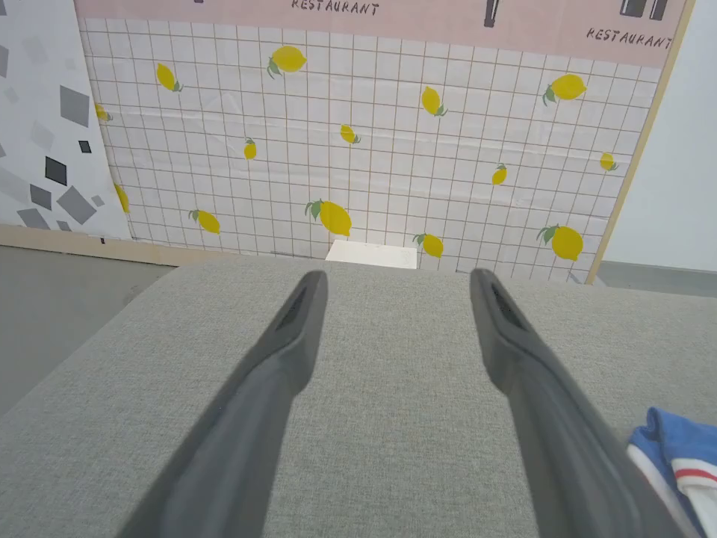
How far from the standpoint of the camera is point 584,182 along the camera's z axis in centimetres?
74.5

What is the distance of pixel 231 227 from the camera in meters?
0.930

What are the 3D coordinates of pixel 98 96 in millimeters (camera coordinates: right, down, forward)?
(-564, -377, 807)

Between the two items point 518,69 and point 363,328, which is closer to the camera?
point 363,328

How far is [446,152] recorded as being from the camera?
76.1cm

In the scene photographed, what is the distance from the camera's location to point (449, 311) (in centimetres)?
33.7

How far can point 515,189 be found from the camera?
2.545ft

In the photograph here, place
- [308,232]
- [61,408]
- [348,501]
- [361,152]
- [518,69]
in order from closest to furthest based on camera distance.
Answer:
[348,501], [61,408], [518,69], [361,152], [308,232]

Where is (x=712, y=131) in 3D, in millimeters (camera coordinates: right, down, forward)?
(847, -328, 789)

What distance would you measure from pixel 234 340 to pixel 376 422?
0.450ft

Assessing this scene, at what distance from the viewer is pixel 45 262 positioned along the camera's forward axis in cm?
102.0

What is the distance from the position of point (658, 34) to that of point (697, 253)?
0.654 metres

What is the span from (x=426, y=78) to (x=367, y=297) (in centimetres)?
53.9

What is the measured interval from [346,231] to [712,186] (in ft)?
3.076

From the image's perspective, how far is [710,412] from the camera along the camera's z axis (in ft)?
0.796

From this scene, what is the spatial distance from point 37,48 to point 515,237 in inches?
43.80

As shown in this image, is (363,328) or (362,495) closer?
(362,495)

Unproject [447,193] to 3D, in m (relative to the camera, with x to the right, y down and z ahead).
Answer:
(0.198, -0.169, 0.804)

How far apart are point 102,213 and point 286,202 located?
487 mm

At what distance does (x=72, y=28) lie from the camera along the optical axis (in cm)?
73.8

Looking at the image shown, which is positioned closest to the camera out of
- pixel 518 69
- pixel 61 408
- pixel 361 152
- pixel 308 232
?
pixel 61 408

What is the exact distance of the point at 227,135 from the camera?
81.3 cm

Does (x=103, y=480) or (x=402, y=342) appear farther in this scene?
(x=402, y=342)
